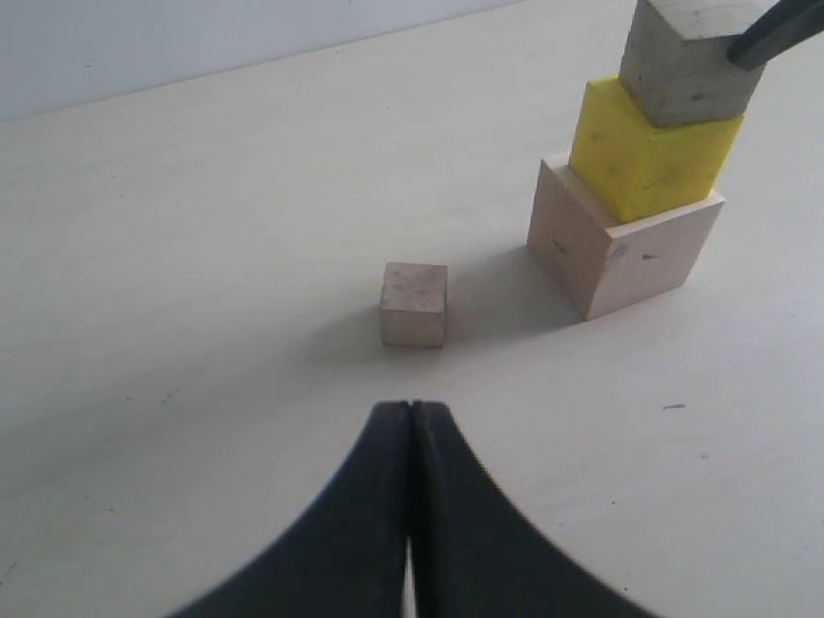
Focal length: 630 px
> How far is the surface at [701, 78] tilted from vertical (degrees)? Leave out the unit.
2
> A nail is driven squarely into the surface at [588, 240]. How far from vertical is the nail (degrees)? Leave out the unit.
90
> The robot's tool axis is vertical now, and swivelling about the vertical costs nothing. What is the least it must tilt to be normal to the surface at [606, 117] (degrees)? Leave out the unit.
89
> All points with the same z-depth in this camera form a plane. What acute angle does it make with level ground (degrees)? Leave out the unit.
38
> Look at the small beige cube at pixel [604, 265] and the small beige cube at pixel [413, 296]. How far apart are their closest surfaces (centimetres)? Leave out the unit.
7.8
